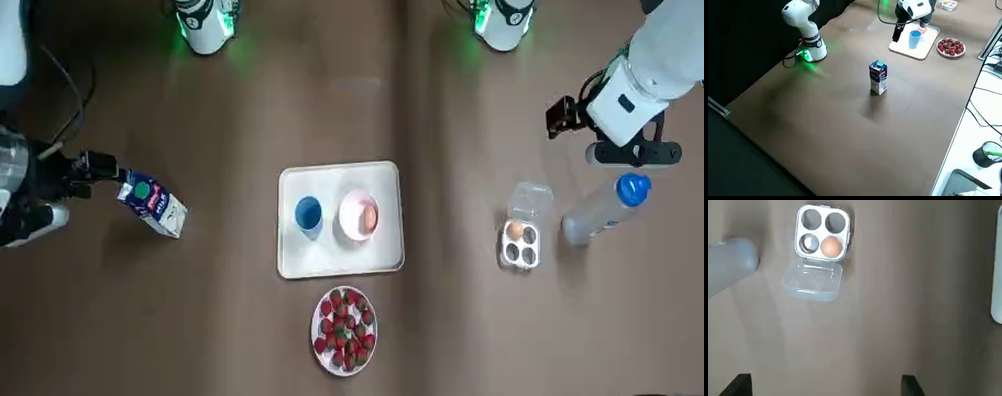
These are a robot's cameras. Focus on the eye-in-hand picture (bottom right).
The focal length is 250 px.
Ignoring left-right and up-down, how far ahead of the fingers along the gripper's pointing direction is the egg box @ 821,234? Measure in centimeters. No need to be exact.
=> ~36 centimeters.
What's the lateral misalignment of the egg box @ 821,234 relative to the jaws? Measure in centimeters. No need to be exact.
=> Left: 4 centimeters.
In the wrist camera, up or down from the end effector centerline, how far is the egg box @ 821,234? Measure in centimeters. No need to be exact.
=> Up: 13 centimeters.
